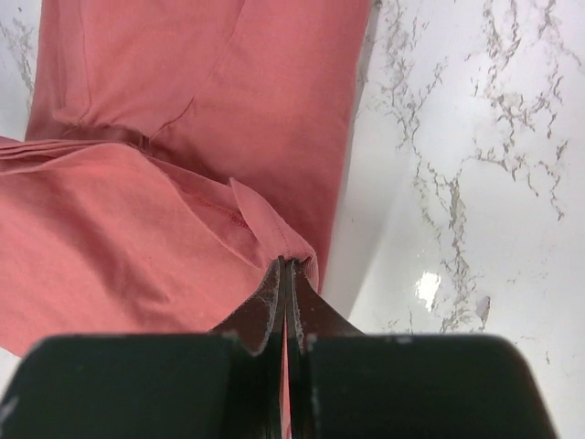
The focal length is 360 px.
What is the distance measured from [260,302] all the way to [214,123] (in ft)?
0.51

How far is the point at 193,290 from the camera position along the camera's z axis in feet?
0.73

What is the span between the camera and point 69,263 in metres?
0.23

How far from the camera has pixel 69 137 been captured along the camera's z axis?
0.26 meters

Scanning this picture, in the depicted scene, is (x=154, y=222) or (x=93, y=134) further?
(x=93, y=134)

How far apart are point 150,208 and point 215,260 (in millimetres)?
54

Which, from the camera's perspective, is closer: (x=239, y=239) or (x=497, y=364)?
(x=497, y=364)

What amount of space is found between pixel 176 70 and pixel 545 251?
243mm

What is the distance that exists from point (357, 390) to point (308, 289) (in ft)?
0.26

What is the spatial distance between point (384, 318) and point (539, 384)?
88 millimetres

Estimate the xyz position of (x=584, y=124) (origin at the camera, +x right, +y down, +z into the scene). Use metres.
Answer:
(0.149, -0.048, 0.179)

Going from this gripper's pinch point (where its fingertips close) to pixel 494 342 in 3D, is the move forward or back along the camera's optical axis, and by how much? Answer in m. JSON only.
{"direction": "back", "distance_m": 0.115}

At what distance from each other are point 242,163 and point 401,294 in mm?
124

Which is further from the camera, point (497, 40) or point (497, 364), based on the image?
point (497, 40)

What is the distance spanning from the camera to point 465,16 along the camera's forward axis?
0.19 metres

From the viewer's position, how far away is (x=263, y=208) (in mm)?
194

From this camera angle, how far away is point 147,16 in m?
0.23

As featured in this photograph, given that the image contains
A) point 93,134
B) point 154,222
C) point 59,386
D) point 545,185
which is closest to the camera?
point 59,386

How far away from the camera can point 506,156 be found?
19.0 cm

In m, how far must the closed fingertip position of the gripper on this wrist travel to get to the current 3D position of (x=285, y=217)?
0.07

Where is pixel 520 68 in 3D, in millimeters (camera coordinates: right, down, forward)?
(120, -80, 185)

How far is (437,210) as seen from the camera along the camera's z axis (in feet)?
0.66

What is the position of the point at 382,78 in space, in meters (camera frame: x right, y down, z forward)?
(0.053, -0.082, 0.204)

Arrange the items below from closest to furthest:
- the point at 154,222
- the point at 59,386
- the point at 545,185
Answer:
the point at 59,386 < the point at 545,185 < the point at 154,222

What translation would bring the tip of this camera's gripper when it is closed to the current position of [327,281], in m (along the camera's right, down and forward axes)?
(0.025, 0.017, 0.073)

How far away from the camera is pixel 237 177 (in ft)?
0.72

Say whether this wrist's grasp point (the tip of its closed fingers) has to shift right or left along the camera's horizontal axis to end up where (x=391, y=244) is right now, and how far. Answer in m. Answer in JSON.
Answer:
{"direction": "right", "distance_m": 0.061}
